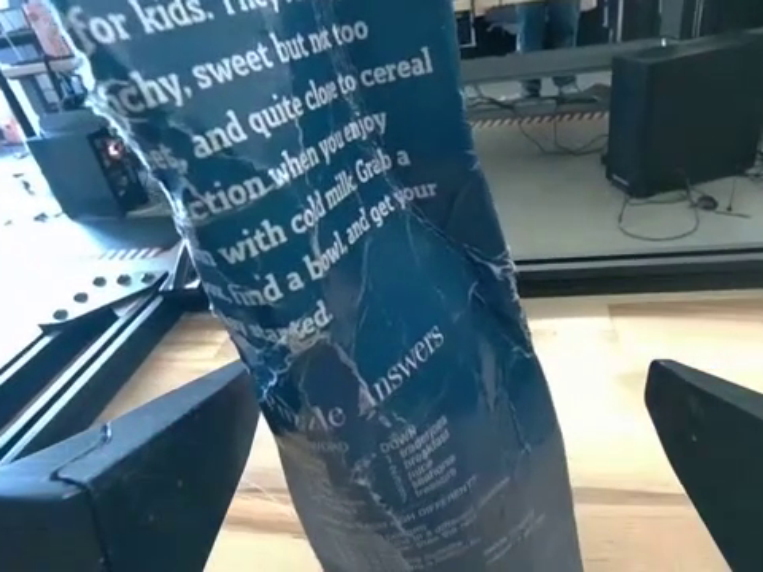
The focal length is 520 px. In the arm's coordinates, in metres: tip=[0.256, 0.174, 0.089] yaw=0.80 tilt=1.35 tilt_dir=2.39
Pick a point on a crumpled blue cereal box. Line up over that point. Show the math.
Crumpled blue cereal box: at (375, 286)
Spot straight below the gripper: (457, 380)
Error right in the image ≈ -0.012 m
Error up in the image ≈ -0.015 m (measured parallel to the ground, though from here the point appears above the landing spot)
Image right, in the arm's axes = (cos(yaw), sin(yaw)) = (cos(0.80), sin(0.80)) = (0.697, 0.717)
Image up, in the arm's axes = (-sin(yaw), cos(yaw)) = (-0.717, 0.697)
Move = error right × image right + error up × image up = -0.012 × (0.697, 0.717) + (-0.015) × (-0.717, 0.697) = (0.002, -0.019) m
New position = tip + move = (0.256, 0.174) + (0.002, -0.019) = (0.258, 0.155) m
Length of the move = √(0.002² + (-0.019)²) = 0.019 m
Lined up before the move (within 0.02 m)? 0.019 < 0.02, so yes
